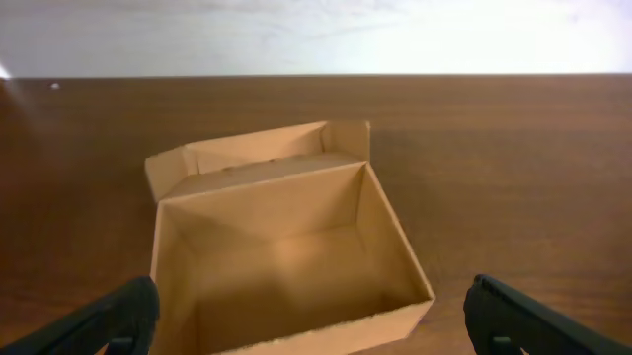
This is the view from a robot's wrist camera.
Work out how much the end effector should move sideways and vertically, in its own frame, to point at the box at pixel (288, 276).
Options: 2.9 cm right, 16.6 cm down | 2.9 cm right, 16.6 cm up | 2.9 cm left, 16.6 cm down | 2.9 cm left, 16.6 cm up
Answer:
2.9 cm left, 16.6 cm down
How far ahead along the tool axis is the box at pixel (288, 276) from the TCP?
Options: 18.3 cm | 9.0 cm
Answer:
18.3 cm
